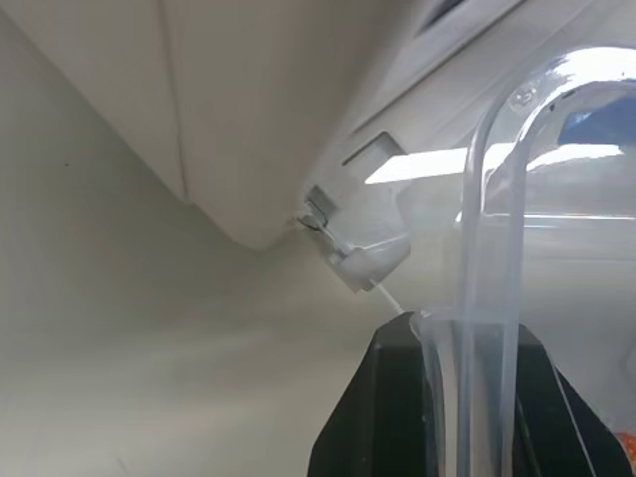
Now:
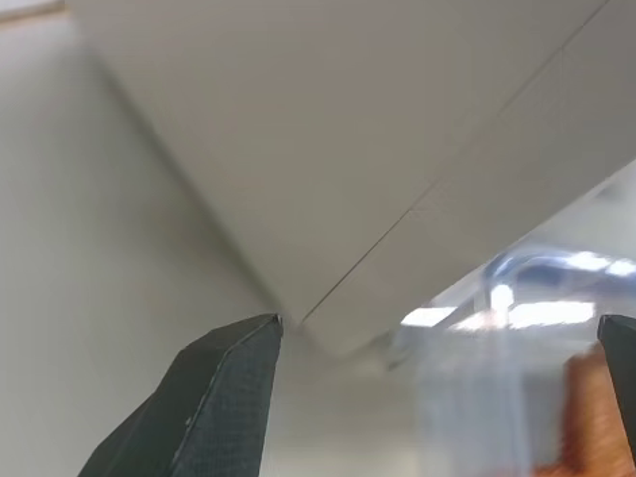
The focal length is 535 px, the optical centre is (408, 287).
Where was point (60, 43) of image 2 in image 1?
out of view
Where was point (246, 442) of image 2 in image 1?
on the gripper
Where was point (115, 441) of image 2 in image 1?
on the gripper
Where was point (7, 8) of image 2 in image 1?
out of view
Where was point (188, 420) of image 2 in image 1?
on the gripper
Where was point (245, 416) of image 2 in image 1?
on the gripper
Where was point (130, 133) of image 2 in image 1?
out of view
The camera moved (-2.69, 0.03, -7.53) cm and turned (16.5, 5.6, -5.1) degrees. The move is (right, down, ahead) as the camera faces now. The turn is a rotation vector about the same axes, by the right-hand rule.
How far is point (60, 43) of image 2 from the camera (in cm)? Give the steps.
Same point in image 1: out of view, so can't triangulate
Depth by eye: about 20.8 cm
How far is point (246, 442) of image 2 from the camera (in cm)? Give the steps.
Same point in image 1: it moves with the camera, so can't triangulate
Depth by eye: about 7.9 cm
